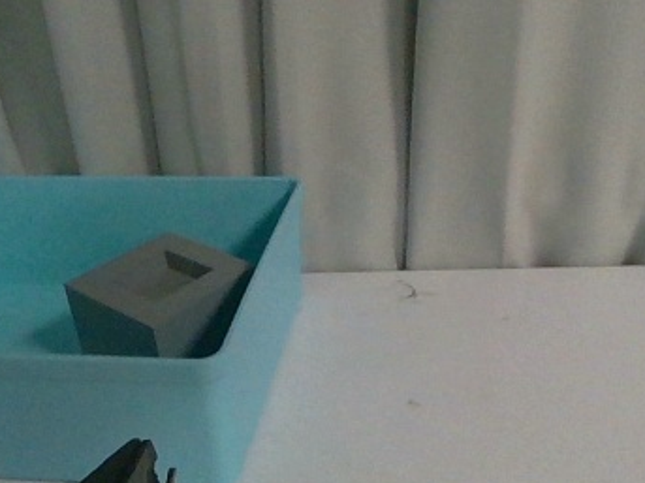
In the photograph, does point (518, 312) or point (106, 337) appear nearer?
point (106, 337)

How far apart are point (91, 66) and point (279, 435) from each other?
1.009 ft

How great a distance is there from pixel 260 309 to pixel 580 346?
0.250m

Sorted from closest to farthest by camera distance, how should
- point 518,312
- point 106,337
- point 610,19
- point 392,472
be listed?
point 392,472 < point 106,337 < point 610,19 < point 518,312

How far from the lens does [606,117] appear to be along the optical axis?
0.579 meters

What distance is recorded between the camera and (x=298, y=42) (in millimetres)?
556

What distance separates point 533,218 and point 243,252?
249mm

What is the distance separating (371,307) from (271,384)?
125 millimetres

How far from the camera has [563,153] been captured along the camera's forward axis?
60.6 cm

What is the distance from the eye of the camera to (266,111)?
59.7 cm

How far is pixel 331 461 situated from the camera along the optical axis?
0.463m

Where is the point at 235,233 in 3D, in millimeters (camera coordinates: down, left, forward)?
(-6, 70, 620)

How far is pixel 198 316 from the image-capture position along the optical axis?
0.480 meters

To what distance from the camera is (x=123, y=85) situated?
0.592 m

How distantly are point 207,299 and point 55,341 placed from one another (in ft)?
0.595

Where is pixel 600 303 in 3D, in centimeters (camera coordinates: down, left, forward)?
(5.1, -22.9, 60.1)

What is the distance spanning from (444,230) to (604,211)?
0.136m

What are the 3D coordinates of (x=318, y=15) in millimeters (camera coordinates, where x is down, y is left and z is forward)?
(-163, 2, 550)

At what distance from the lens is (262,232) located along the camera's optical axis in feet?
2.023

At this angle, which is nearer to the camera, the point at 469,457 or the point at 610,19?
the point at 469,457

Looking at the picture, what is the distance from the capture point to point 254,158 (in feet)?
2.027

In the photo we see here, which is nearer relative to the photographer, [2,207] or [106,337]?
[106,337]

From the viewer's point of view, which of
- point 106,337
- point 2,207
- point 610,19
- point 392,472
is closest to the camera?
point 392,472
